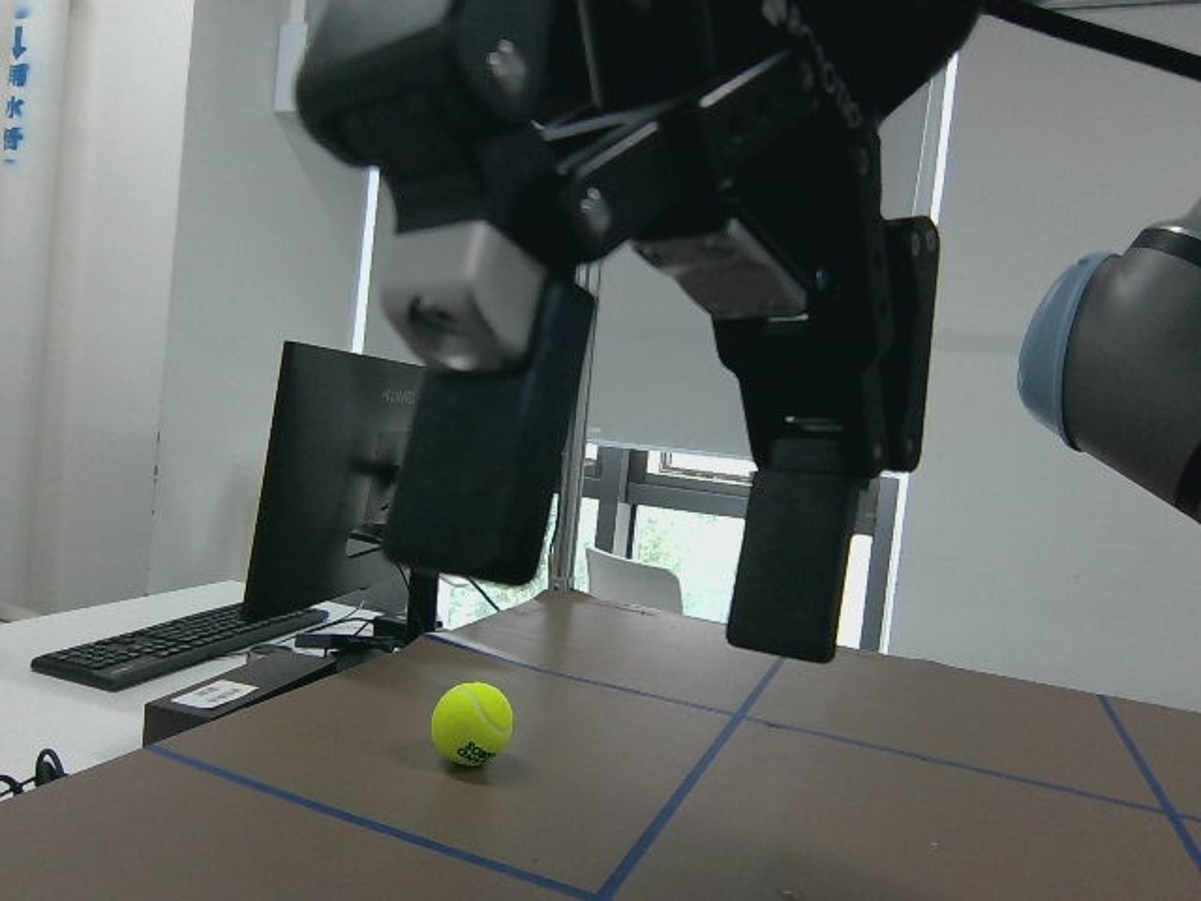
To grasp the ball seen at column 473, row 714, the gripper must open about 67 mm.
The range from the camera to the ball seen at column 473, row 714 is 720 mm.
